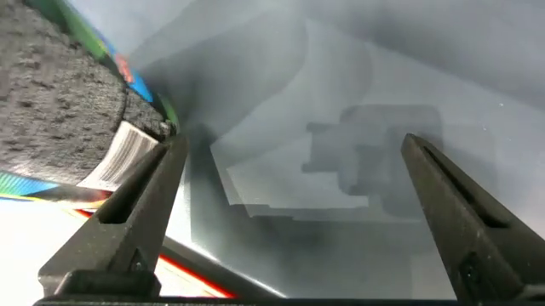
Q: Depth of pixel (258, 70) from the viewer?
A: 0.154 m
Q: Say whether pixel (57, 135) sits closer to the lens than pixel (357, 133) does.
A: yes
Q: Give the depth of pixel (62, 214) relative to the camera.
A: 0.141 m
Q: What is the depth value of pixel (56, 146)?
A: 0.090 m
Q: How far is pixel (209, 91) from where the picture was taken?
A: 0.151 m
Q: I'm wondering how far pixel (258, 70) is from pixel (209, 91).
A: 0.029 m
